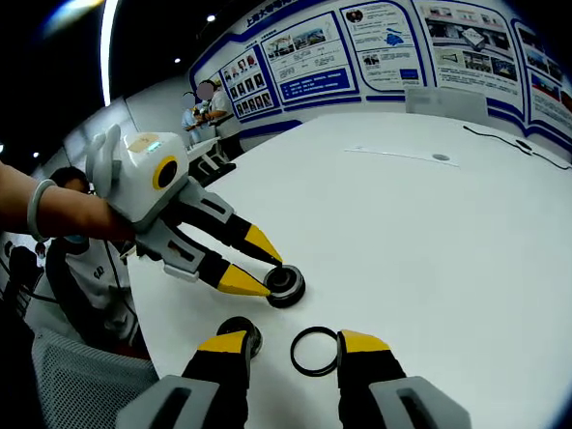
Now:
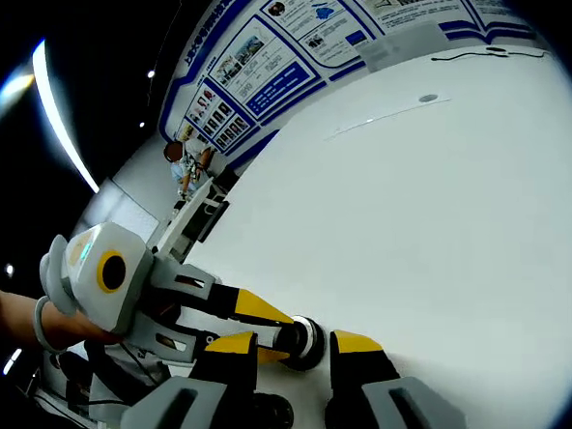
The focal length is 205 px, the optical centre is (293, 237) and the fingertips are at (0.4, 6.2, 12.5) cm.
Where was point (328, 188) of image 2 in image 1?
[337, 189]
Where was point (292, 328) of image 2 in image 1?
[284, 271]
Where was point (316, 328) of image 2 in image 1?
[302, 281]
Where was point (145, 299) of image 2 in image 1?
[168, 209]
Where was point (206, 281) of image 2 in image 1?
[227, 210]
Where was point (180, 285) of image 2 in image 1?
[204, 206]
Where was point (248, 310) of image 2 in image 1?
[256, 242]
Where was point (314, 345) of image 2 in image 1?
[296, 291]
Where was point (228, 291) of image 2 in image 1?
[242, 223]
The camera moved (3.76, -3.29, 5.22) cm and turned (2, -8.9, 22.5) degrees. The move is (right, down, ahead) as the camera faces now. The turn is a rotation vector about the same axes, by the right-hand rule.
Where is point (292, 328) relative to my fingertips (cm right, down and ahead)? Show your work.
Same point in image 1: (284, 271)
Lens distortion: too large to triangulate
Depth ≈ 14.7 cm
Right of the camera ≈ -0.1 cm
Down from the camera ≈ 7.0 cm
From the fingertips = (right, down, depth) - fingertips = (-0.1, 7.0, 14.7) - (0.4, 6.2, 12.5) = (-0.5, 0.8, 2.2) cm
Would closing now pinch that exact spot? no
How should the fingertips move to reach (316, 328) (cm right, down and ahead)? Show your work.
Same point in image 1: (302, 281)
Lens distortion: too large to triangulate
Depth ≈ 14.4 cm
Right of the camera ≈ 1.7 cm
Down from the camera ≈ 6.9 cm
From the fingertips = (right, down, depth) - fingertips = (1.7, 6.9, 14.4) - (0.4, 6.2, 12.5) = (1.3, 0.7, 1.9) cm
Would closing now pinch that exact spot? no
